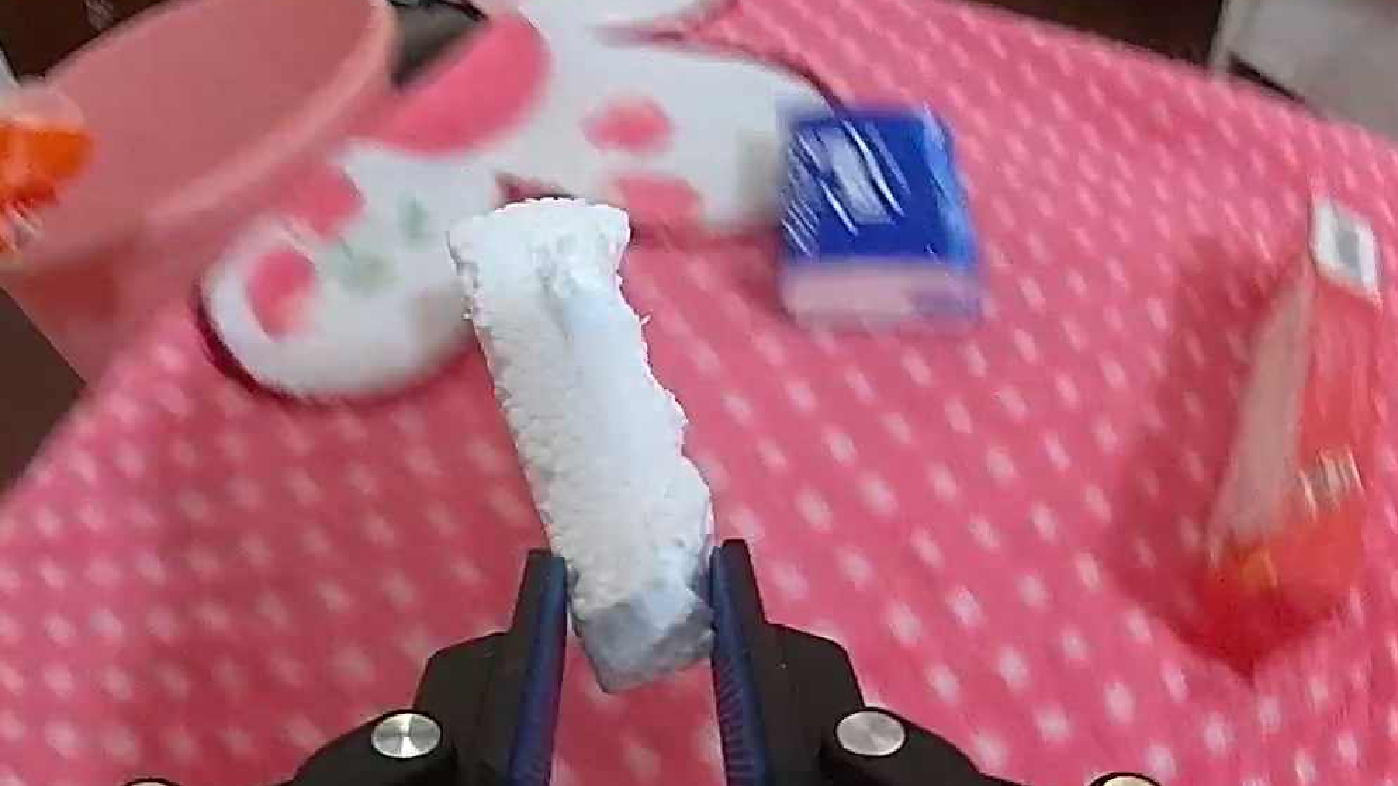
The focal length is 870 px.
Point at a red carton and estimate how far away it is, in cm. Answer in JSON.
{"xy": [1290, 509], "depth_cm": 14.1}
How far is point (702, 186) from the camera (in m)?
0.286
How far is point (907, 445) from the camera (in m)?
0.212
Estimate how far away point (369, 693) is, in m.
0.180
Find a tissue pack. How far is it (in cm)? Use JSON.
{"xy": [876, 236], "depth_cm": 22.4}
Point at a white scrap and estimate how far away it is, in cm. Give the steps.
Pixel: (595, 426)
Edge pixels: (519, 461), (680, 411)
Size in pixels = sqrt((680 - 519)^2 + (461 - 411)^2) = 169 px
True size: about 2.7 cm
Depth = focal length * true size / size in pixels = 870 * 2.7 / 169 = 13.9 cm
